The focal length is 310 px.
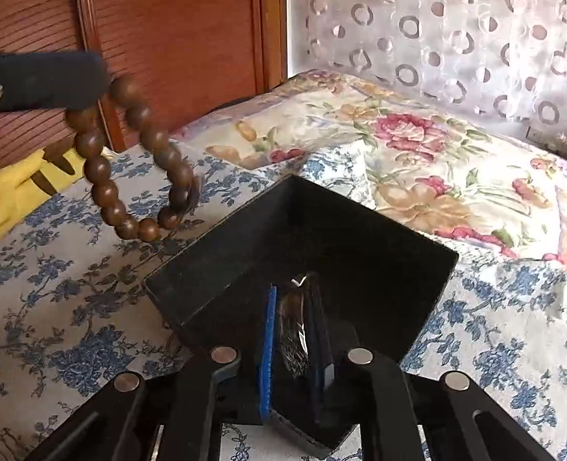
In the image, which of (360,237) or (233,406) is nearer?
(233,406)

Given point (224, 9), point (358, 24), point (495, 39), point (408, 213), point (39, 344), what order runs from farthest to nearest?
point (358, 24)
point (495, 39)
point (224, 9)
point (408, 213)
point (39, 344)

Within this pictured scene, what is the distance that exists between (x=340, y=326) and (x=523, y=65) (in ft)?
6.49

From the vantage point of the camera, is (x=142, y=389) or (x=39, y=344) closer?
(x=142, y=389)

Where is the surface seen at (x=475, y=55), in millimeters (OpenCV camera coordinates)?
(1111, -1000, 1360)

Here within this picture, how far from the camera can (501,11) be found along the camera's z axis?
1.08m

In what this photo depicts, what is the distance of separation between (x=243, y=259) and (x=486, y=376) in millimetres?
186

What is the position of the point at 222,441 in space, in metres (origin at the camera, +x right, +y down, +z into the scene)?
(-0.034, 0.119, 0.145)

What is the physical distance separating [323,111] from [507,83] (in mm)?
1257

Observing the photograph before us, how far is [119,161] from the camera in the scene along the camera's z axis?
366 millimetres

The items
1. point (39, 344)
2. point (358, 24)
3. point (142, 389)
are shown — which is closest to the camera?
point (142, 389)

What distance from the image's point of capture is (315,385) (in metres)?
0.07

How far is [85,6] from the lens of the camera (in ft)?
1.76

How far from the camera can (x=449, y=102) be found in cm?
164.6

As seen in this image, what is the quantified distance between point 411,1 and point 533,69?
2.698ft

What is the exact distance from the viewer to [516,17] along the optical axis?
3.443 ft

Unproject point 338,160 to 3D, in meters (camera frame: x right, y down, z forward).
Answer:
(0.144, -0.184, 0.805)

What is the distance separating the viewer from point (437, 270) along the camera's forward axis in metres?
0.17

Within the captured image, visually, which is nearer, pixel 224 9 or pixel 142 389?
pixel 142 389

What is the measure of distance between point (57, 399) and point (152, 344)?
0.291 feet

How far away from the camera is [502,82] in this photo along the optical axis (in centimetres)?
134.8

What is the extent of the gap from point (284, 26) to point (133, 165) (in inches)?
81.28

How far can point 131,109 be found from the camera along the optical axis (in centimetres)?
9.6
